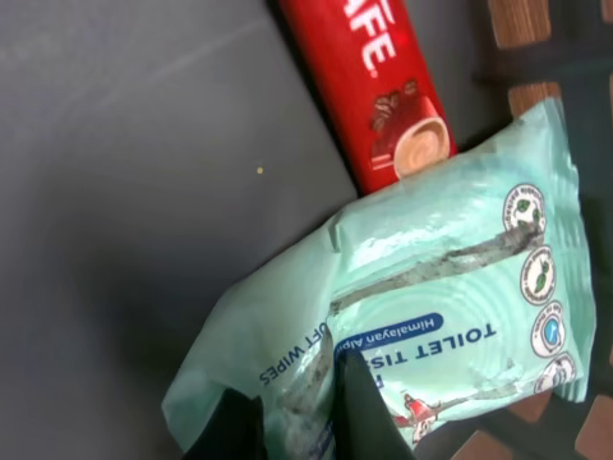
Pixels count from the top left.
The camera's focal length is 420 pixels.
Query: Where along the depth axis is the spot at (4, 334), counting from the camera? Answer in mm. Just the number.
Result: 87
Query: What depth would a depth sensor at the camera report for the spot at (123, 137)? Answer in mm. Just the number.
Result: 91
Query: the spot at (300, 77) further than 190 millimeters from cam
Result: no
